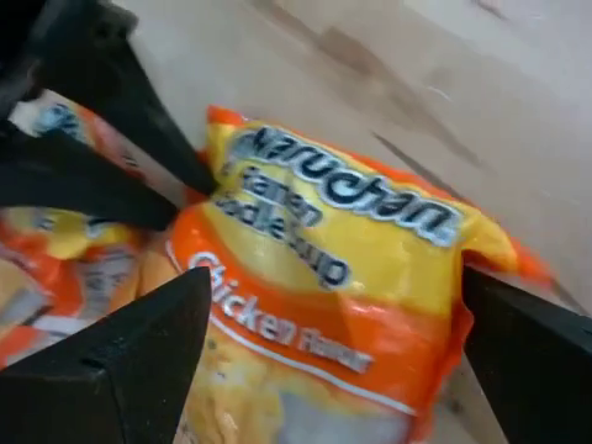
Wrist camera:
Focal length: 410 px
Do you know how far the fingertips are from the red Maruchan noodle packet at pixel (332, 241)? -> about 0.014 metres
